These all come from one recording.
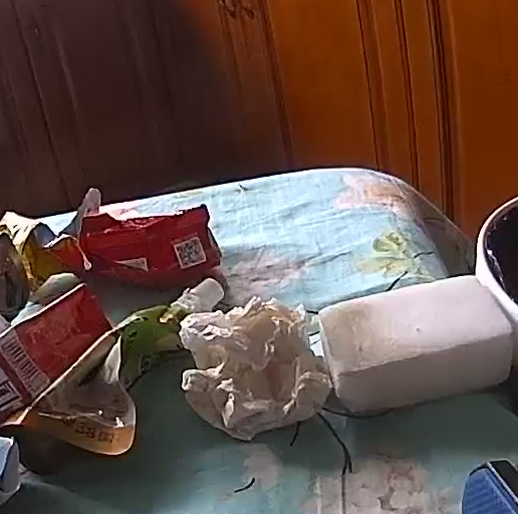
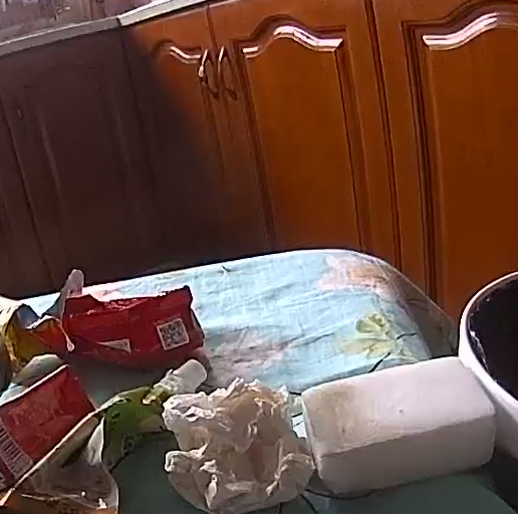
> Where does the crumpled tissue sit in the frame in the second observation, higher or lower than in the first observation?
lower
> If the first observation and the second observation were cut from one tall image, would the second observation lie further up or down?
up
